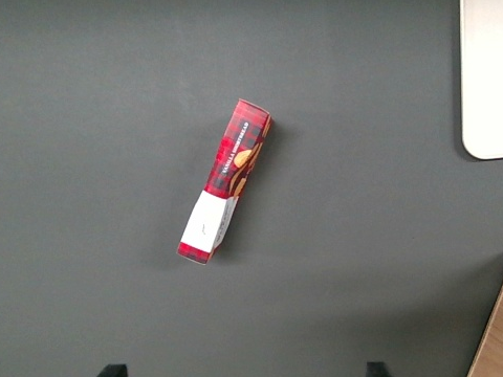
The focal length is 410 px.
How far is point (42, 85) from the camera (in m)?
0.588
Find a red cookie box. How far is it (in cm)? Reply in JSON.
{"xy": [224, 181], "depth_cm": 51.5}
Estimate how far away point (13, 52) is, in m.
0.581
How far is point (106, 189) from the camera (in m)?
0.612
